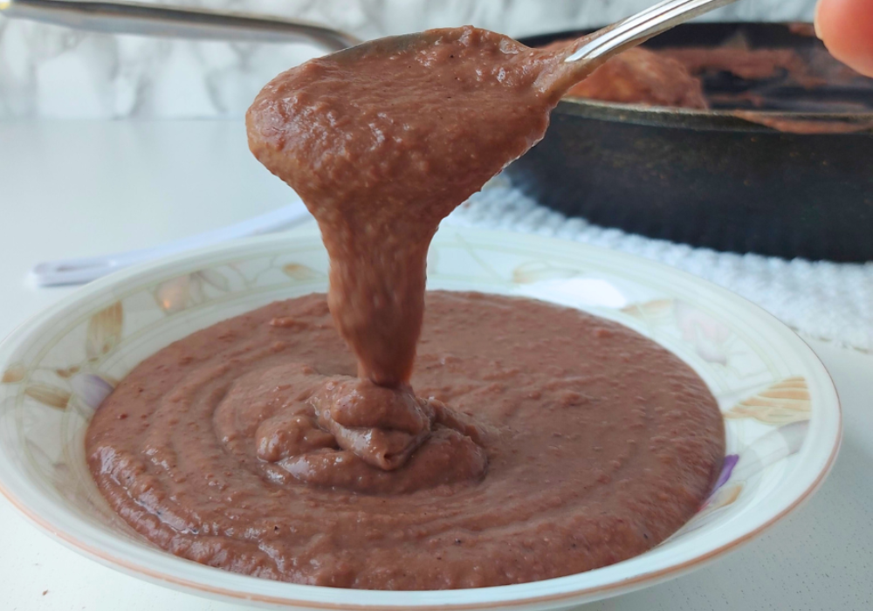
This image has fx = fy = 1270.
- From where this photo was taken, how far away is the white plastic fork handle located at (178, 246)? Use a full sentence.
- By my estimate, the white plastic fork handle located at (178, 246) is 419 millimetres from the camera.
- Camera-to-spot at pixel (469, 307) range? Use a full sentence.
- The picture puts the spot at pixel (469, 307) at a depth of 367 millimetres.
- Am I right that the spot at pixel (622, 290) is closer to the camera than the spot at pixel (92, 386), or not?
- No
- Need depth of the spot at pixel (719, 369) from the camera. Use a full sentence.
- The spot at pixel (719, 369) sits 328 millimetres from the camera.
- So how far is the white plastic fork handle located at (178, 246) from the spot at pixel (622, 290)? Use a full sentence.
- The actual distance between the white plastic fork handle located at (178, 246) and the spot at pixel (622, 290) is close to 150 millimetres.
